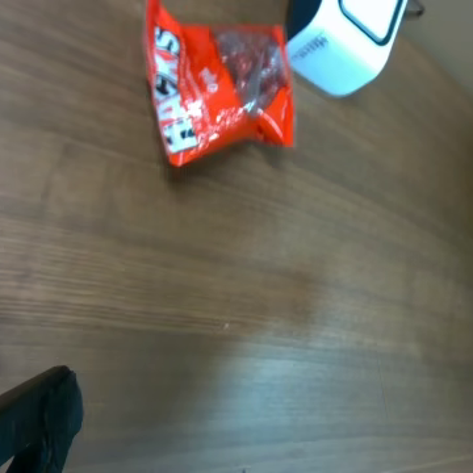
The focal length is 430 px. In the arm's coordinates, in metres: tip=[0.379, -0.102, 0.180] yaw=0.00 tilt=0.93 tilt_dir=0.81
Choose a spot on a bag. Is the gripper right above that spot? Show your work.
Bag: pixel (218, 67)
Where the gripper would land: (56, 337)
Gap right in the image ≈ 0.064 m
Gap up in the image ≈ 0.167 m
Image right, in the arm's axes = (cos(yaw), sin(yaw)) = (cos(0.00), sin(0.00)) = (1.000, 0.000)
Image up, in the arm's axes = (-sin(yaw), cos(yaw)) = (0.000, 1.000)
Move = gap right × image right + gap up × image up = 0.064 × (1.000, 0.000) + 0.167 × (0.000, 1.000) = (0.064, 0.167) m
Goal = tip + move = (0.379, -0.102) + (0.064, 0.167) = (0.443, 0.065) m
Distance to move = √(0.064² + 0.167²) = 0.179 m
Lined up (within 0.02 m)? 0.179 ≥ 0.02, so no
